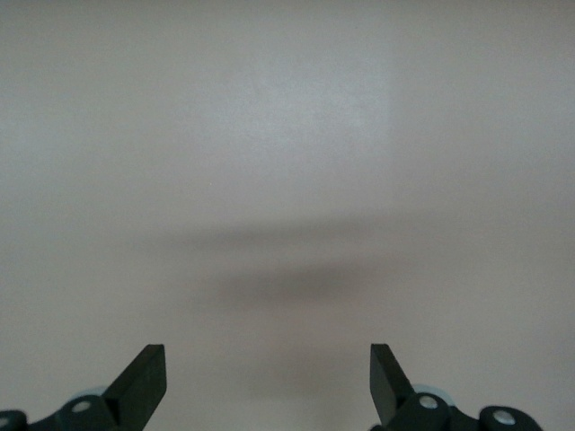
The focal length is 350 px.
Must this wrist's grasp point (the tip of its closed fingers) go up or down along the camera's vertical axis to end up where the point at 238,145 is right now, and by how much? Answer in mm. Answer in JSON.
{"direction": "up", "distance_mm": 172}

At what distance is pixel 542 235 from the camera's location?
1.765ft

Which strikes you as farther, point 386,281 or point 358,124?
point 386,281

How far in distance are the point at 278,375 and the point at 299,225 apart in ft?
0.842

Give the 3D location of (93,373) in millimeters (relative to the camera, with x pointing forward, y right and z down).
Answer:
(578, -329, 258)

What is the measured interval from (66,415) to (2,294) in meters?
0.614

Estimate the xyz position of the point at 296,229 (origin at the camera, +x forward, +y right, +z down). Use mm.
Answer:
(541, 10, 15)

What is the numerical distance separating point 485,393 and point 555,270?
233 mm

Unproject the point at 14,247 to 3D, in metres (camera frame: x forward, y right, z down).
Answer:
(0.548, -0.437, 0.044)

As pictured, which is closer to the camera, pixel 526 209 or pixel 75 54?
pixel 75 54

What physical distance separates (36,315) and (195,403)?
0.300 m

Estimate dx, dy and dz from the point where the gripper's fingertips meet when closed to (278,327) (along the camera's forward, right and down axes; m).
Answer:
(0.404, -0.008, 0.114)

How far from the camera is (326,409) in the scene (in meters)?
0.586

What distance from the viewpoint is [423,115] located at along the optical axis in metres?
0.508

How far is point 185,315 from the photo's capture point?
1.852 feet

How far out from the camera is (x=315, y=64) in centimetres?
49.8

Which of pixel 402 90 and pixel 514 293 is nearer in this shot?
pixel 402 90

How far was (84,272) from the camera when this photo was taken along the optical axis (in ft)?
1.816

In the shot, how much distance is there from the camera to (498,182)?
524mm

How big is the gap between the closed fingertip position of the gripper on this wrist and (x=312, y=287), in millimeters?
398

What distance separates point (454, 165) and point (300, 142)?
0.233 m

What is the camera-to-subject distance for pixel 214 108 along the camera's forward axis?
20.07 inches

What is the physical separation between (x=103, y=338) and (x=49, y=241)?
6.98 inches

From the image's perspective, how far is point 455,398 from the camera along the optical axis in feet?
1.908

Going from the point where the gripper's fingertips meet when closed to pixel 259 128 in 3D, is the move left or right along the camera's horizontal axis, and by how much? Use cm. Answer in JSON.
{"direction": "left", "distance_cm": 3.6}
